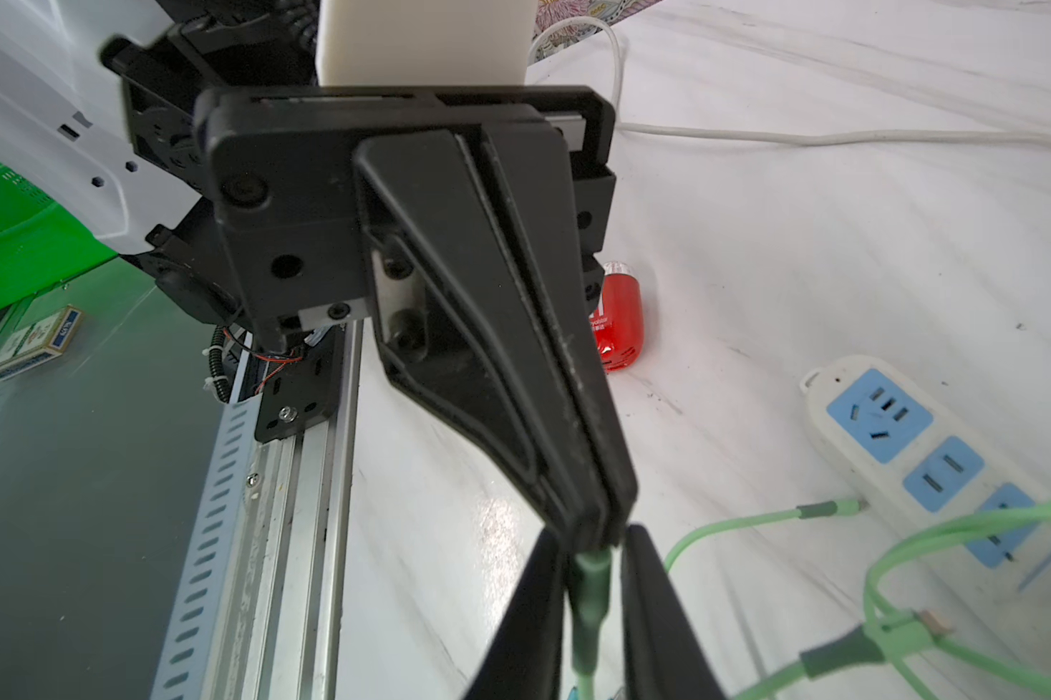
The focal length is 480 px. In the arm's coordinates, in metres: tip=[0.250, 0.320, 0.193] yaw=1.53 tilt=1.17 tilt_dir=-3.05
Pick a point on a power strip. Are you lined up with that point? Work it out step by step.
Power strip: at (913, 446)
Going straight down, the gripper lands at: (594, 560)
Error right in the picture ≈ 0.109 m
Error up in the picture ≈ 0.067 m
Picture right, in the arm's axes = (cos(yaw), sin(yaw)) = (cos(1.53), sin(1.53)) = (0.041, 0.999)
Picture up, in the arm's axes = (-sin(yaw), cos(yaw)) = (-0.999, 0.041)
Move = error right · picture right + error up · picture up = 0.109 · (0.041, 0.999) + 0.067 · (-0.999, 0.041) = (-0.062, 0.112) m
Target = tip + move = (0.250, 0.320) + (-0.062, 0.112) = (0.188, 0.432) m
Length of the move = √((-0.062)² + 0.112²) = 0.128 m
Lined up (within 0.02 m)? 0.128 ≥ 0.02, so no
